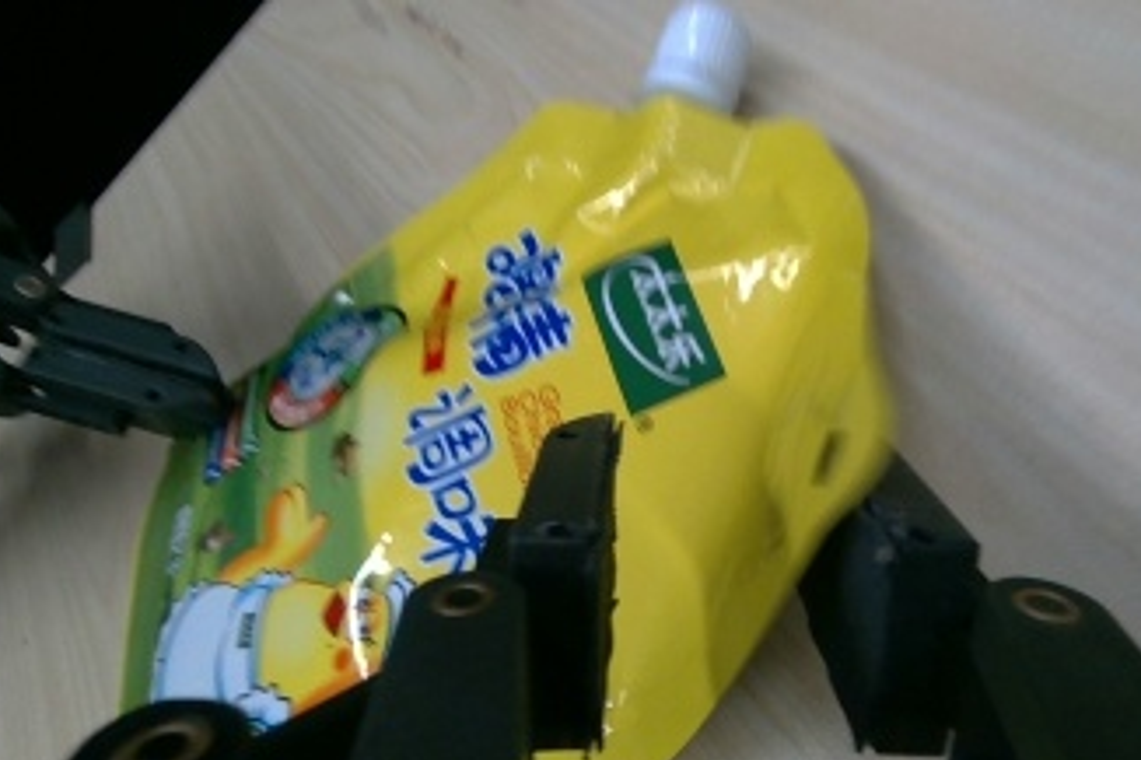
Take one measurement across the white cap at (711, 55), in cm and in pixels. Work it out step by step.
Real size ≈ 1.9 cm
Opposite edges: (660, 43), (745, 63)
Apparent size = √((745 - 660)² + (63 - 43)²) = 87 px
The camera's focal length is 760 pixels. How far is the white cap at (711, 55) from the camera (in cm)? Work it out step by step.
Depth = focal length × real size / apparent size = 760 × 1.9 / 87 = 16.6 cm
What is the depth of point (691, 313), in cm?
14.3
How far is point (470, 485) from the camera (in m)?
0.147
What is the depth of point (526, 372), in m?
0.149
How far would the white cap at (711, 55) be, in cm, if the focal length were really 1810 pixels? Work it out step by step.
Depth = focal length × real size / apparent size = 1810 × 1.9 / 87 = 39.5 cm
